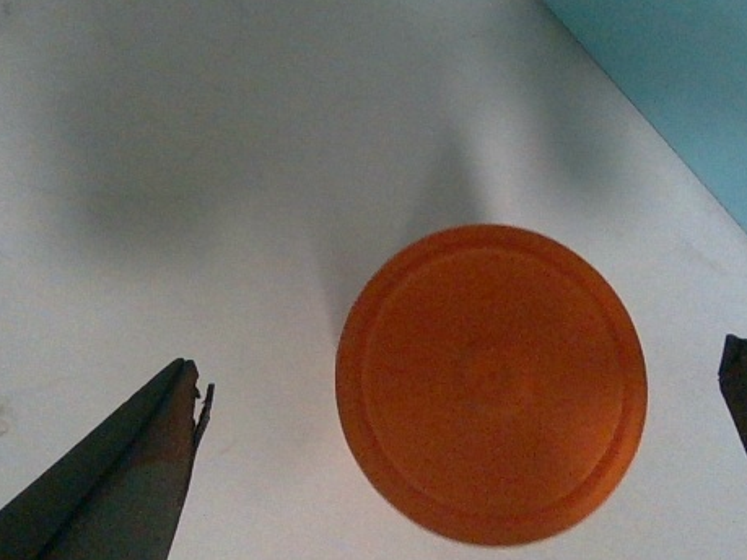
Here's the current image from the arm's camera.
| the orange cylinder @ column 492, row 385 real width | 4.3 cm |
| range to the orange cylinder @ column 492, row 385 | 8.9 cm |
